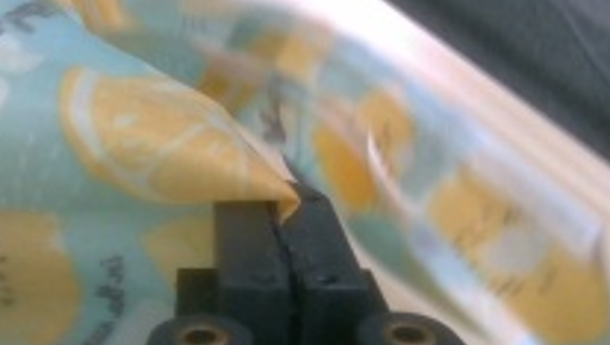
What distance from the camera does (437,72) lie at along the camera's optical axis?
305 mm

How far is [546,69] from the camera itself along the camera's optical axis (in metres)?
1.33

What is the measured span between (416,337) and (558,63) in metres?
1.38

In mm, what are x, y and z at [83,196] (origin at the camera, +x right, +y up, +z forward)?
(-40, -4, 113)

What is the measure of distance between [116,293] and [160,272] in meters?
0.01

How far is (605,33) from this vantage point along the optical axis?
4.702 feet

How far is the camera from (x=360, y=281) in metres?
0.08

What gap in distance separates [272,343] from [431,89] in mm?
235

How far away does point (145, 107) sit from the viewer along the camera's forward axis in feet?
0.38

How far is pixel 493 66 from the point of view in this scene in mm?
1286

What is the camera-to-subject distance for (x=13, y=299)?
12.3cm

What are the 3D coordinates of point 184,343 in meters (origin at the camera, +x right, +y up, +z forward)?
(-0.013, -0.019, 0.068)

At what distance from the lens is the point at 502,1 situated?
137.0 cm

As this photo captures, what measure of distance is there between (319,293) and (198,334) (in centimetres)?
1.6

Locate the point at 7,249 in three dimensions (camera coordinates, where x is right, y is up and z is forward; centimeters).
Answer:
(-5.8, -1.5, 11.8)

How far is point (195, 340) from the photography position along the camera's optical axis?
71mm
